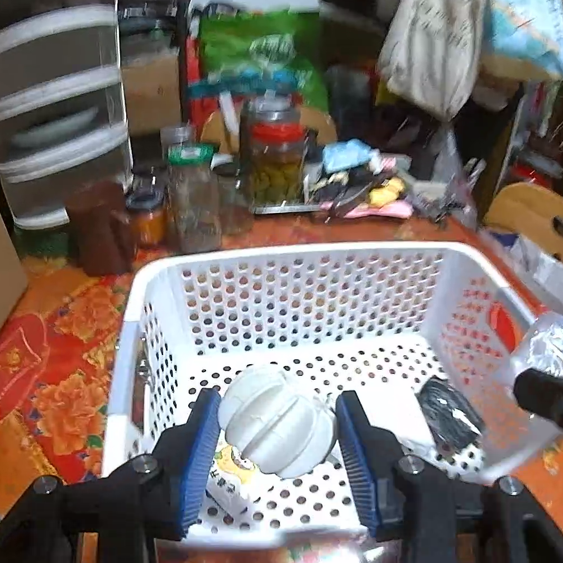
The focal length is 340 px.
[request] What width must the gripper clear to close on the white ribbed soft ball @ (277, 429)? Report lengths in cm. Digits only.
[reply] 4.1
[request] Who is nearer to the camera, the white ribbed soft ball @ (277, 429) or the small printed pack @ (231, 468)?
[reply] white ribbed soft ball
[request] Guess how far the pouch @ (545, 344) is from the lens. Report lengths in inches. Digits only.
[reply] 5.1
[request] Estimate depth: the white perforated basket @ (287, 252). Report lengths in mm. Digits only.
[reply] 280
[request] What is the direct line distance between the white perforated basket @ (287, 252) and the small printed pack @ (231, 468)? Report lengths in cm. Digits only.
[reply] 18.1
